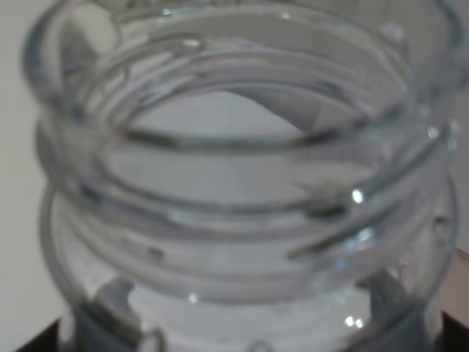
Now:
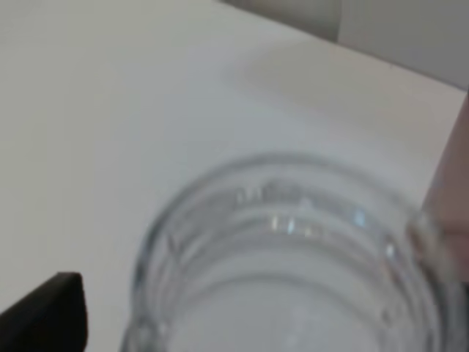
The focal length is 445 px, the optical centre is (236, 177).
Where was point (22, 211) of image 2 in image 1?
[29, 260]
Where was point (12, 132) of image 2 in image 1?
[24, 182]
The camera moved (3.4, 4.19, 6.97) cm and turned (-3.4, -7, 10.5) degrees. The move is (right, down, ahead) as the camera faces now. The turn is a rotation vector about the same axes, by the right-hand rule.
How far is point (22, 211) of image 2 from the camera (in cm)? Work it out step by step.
Same point in image 1: (29, 260)
Lens distortion: small
Without the rotation = (29, 260) rotated by (3.4, 7, -10.5) degrees = (108, 259)
Disparity in x = 108 − 22 = 86 px
Pixels from centre = 108 − 236 = -128 px
Depth = (focal length × move right − pixels from centre × move ahead) / disparity = (445 × 3.4 − (-128) × 6.97) / 86 = (1513 − (-892.16)) / 86 = 2405.16 / 86 = 28.0 cm
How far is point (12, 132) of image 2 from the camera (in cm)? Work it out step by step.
Same point in image 1: (24, 182)
Lens distortion: small
Without the rotation = (24, 182) rotated by (3.4, 7, -10.5) degrees = (89, 188)
Disparity in x = 89 − 12 = 77 px
Pixels from centre = 89 − 236 = -147 px
Depth = (focal length × move right − pixels from centre × move ahead) / disparity = (445 × 3.4 − (-147) × 6.97) / 77 = (1513 − (-1024.59)) / 77 = 2537.59 / 77 = 33.0 cm
